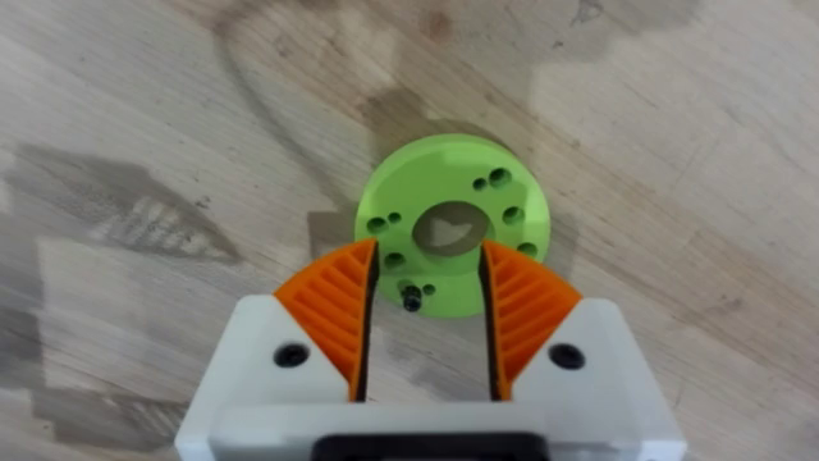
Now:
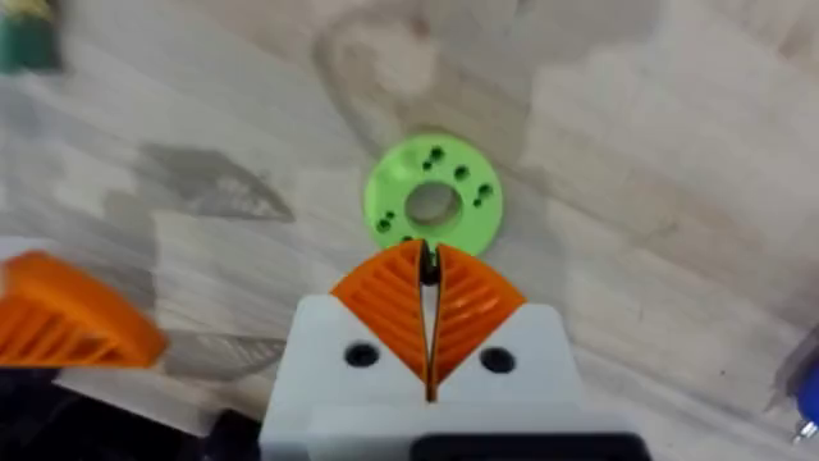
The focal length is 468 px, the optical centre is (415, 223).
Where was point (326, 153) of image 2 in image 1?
[291, 178]
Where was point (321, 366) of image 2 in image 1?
on the gripper
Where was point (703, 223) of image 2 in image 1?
[768, 303]
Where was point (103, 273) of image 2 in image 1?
out of view
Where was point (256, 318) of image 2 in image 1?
[183, 380]
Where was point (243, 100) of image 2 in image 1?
[173, 95]
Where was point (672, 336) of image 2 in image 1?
[704, 427]
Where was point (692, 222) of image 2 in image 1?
[756, 301]
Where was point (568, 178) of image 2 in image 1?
[613, 237]
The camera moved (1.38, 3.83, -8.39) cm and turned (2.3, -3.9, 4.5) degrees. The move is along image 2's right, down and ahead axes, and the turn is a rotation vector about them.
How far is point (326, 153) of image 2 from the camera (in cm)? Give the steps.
In image 1: (291, 178)
Lens distortion: small
With the camera's turn undone = (291, 178) rotated by (-2.3, 3.9, -4.5) degrees = (322, 206)
Disparity in y = 206 − 153 = 53 px
Pixels from centre = 206 − 223 = -17 px
Depth = (focal length × move down − pixels from centre × move ahead) / disparity = (468 × 3.83 − (-17) × (-8.39)) / 53 = (1792.44 − 142.63) / 53 = 1649.81 / 53 = 31.1 cm
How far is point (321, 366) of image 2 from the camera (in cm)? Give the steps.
In image 1: it moves with the camera, so can't triangulate
Depth ≈ 13.2 cm
